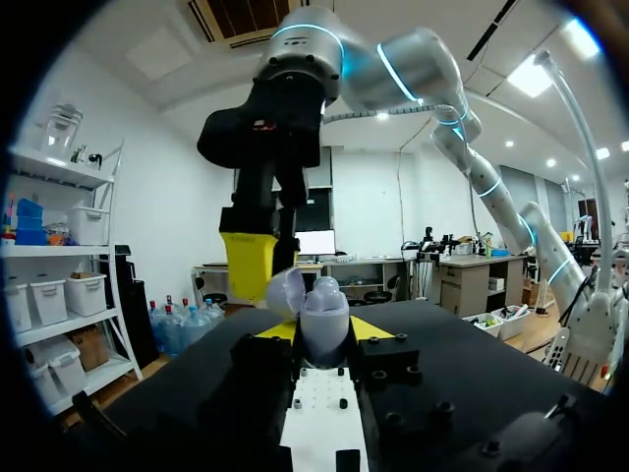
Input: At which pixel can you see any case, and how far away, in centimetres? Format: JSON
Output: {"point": [324, 319], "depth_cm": 9}
